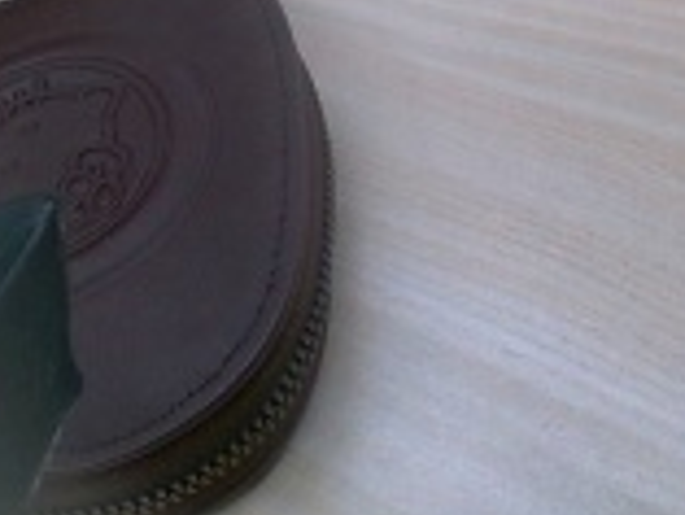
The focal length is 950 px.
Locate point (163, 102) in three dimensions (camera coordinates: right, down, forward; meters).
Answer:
(-0.032, -0.028, 0.166)

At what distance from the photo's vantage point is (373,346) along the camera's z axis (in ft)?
0.54

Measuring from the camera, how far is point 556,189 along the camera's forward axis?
17.4 centimetres

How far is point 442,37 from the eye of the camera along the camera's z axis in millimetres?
197

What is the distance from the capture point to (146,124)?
0.539ft

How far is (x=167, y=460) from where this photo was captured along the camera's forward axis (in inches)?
5.34

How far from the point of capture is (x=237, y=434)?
0.14 meters

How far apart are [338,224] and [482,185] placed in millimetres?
28

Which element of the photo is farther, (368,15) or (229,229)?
(368,15)

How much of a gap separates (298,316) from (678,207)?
7.2 cm

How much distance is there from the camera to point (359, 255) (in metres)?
0.17

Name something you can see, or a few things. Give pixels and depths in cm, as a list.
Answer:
- brown leather pouch [106, 211]: 15.5 cm

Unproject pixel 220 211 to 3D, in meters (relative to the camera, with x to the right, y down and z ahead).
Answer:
(-0.020, -0.008, 0.151)

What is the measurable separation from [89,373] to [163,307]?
0.047ft

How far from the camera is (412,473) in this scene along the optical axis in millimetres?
153

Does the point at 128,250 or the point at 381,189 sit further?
the point at 381,189

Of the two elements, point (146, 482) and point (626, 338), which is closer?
point (146, 482)

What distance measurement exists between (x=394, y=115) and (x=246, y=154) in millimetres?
44
